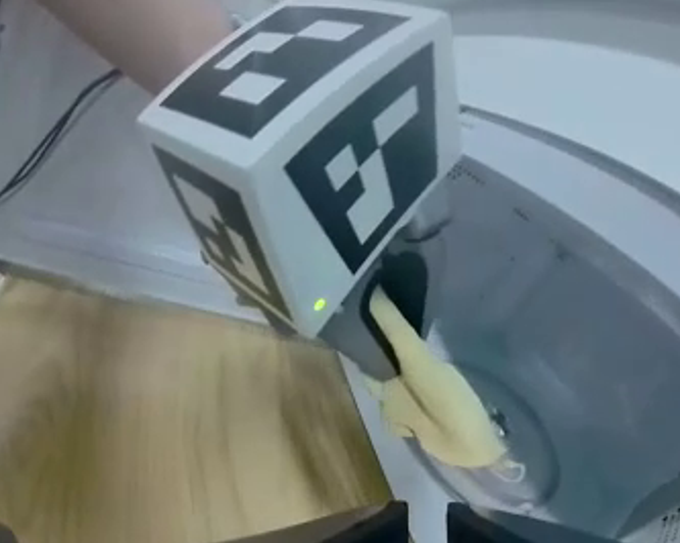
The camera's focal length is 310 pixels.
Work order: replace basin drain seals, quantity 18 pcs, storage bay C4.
Question: Let me know the depth of point (299, 262). In centimetres, please.
Answer: 10.3 cm

Question: depth of the point at pixel (540, 439) relative to point (235, 252), how much more
In centimetres, please.
Answer: 12.4 cm

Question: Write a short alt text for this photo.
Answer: A device topped with a white cube bearing black-and-white square markers holds a limp, pale yellow item over a grey basin.

Question: Work out how far point (464, 188) is from the camera's viewpoint. In centimetres, please.
Answer: 26.7 cm

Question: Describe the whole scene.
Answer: A white cube with black-and-white square patterns sits on a device that grips a soft, pale yellow item above a grey basin. A wood-grain surface lies to the lower left, and part of an arm and a dark cable are visible toward the upper left.

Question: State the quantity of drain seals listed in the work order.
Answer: The work order lists 18 pcs of drain seals.

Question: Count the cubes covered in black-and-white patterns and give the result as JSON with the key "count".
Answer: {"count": 1}

